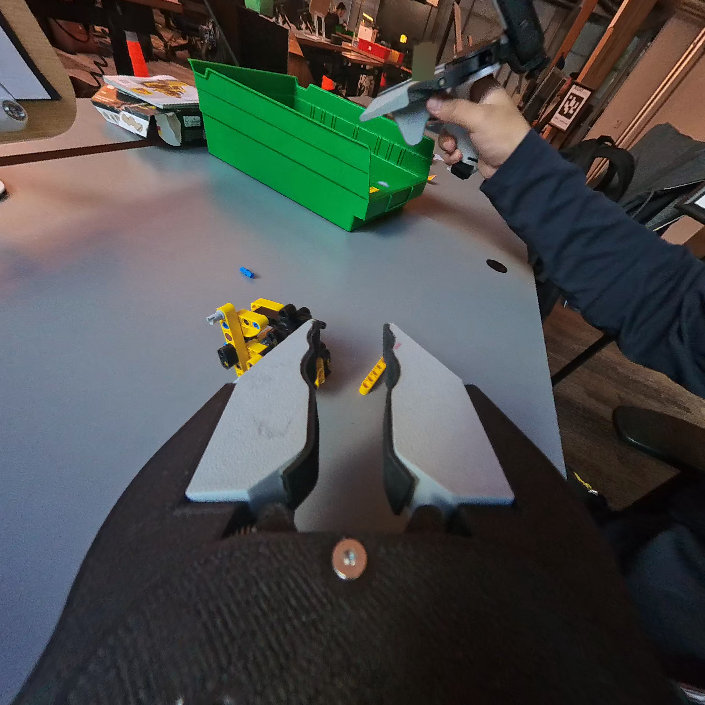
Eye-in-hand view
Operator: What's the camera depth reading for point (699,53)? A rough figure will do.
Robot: 447 centimeters
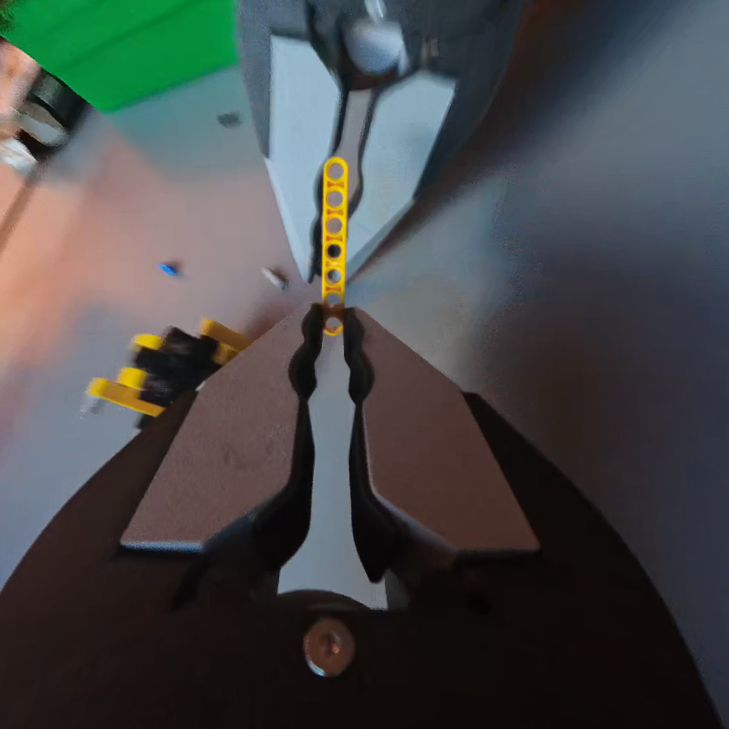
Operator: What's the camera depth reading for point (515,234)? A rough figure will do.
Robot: 19 centimeters
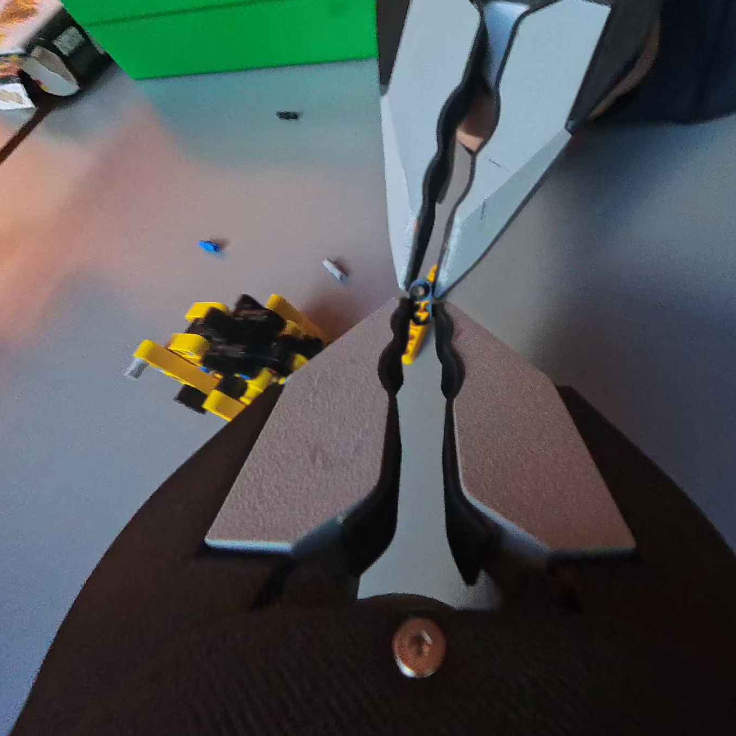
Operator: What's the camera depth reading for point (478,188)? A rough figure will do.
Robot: 13 centimeters
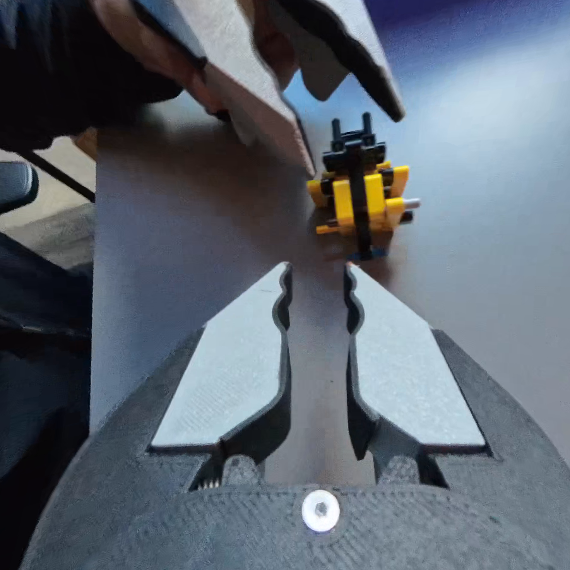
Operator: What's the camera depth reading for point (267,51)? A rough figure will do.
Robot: 21 centimeters
